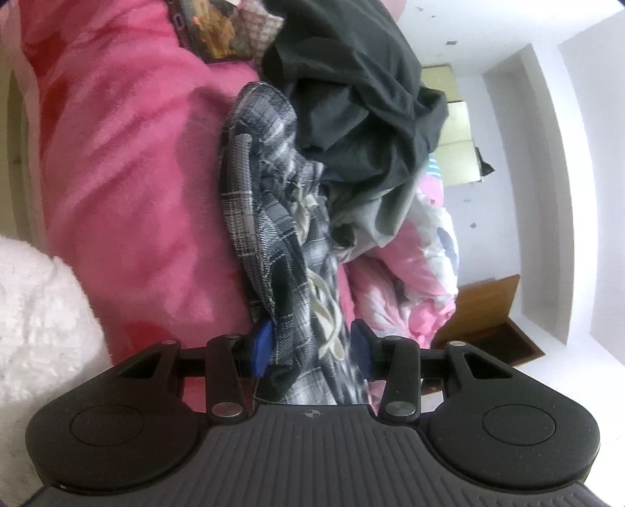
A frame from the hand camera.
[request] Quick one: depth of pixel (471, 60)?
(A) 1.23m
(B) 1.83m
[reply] B
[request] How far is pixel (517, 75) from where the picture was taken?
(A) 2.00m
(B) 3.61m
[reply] A
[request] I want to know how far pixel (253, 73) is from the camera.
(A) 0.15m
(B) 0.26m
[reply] B
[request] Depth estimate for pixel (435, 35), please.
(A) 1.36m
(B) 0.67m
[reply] A
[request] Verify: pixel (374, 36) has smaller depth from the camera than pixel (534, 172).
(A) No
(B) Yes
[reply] B
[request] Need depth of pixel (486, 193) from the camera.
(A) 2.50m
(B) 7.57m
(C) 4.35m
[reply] A
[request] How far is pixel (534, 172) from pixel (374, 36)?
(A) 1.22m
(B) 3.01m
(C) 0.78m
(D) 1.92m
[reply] B
